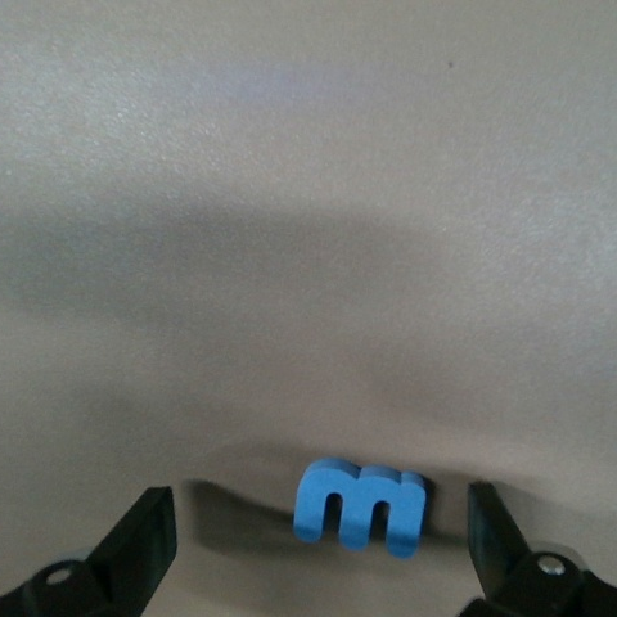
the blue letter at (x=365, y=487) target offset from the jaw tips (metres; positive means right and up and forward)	0.014, 0.012, -0.021
